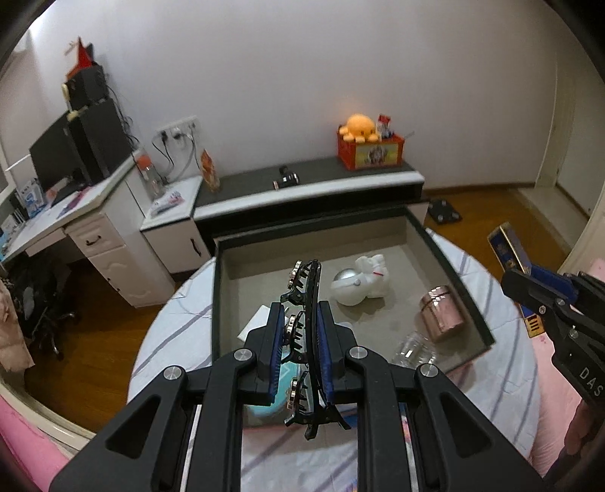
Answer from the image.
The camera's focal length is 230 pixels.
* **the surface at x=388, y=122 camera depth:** 44.4 in
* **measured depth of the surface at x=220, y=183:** 46.4 in
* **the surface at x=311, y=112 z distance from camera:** 42.9 in
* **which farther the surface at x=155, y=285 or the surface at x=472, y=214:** The surface at x=472, y=214
